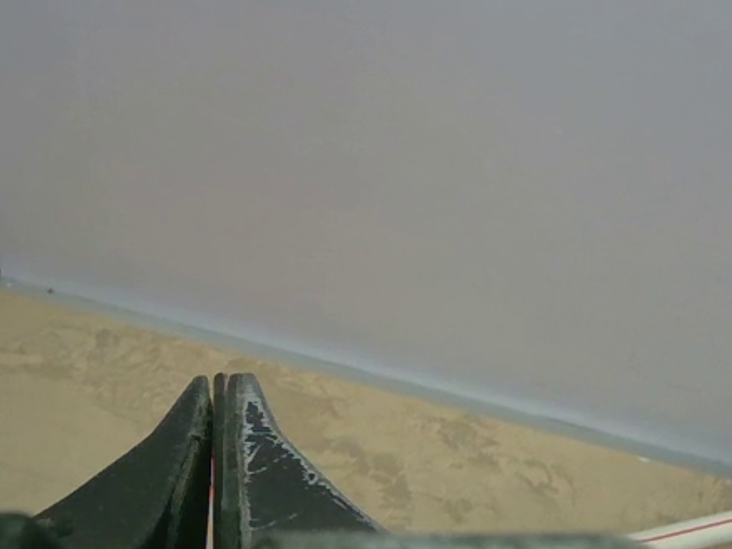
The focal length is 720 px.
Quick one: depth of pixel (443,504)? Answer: About 0.630m.
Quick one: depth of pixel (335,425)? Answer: About 0.656m.
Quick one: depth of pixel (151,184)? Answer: About 0.591m.
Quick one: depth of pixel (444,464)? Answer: About 0.663m.
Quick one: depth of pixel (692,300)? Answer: About 0.656m.
